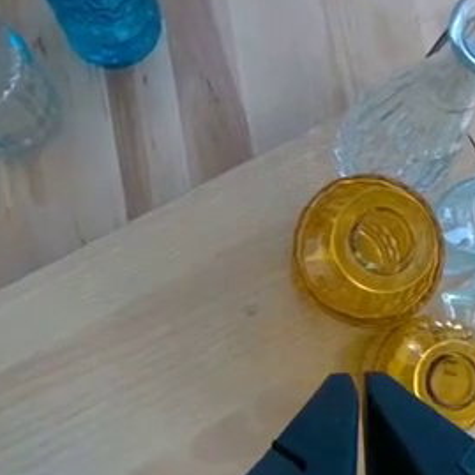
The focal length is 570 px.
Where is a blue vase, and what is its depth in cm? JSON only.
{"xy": [106, 9], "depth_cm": 31.5}
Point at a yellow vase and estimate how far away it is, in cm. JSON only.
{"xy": [369, 253], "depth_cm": 25.1}
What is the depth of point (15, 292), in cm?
31.9
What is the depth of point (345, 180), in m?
0.266
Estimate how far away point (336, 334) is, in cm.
34.3
